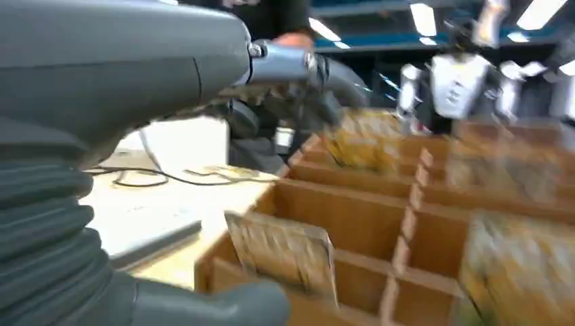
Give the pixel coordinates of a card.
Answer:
(281, 250)

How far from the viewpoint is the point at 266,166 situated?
0.754 m

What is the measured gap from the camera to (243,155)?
2.538ft

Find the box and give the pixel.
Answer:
(380,224)
